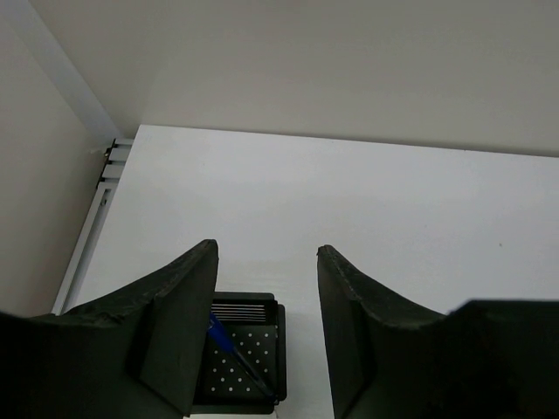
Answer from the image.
Input: How much farther off is pixel (431, 107) than pixel (273, 34)?
Output: Approximately 70 millimetres.
Input: Need to know the nearer one: pixel (160, 393) or pixel (11, 276).
Output: Pixel (160, 393).
Input: 300 millimetres — is pixel (419, 292) closer than that to the camera?
Output: No.
Input: How far back from the lens is pixel (32, 160)?
Output: Approximately 367 millimetres.
Input: Please report the distance between the lens and pixel (461, 43).
Output: Approximately 345 millimetres.
